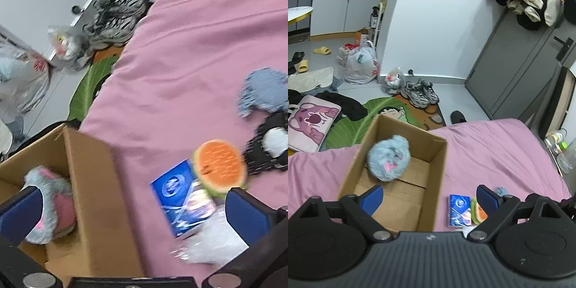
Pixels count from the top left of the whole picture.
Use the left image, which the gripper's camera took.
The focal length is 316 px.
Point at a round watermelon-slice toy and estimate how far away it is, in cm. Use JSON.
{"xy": [220, 162], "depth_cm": 29.2}
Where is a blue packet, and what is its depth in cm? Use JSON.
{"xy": [181, 199], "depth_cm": 30.6}
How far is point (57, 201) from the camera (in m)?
0.36
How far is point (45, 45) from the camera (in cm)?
131.5
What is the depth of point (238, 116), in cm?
32.2
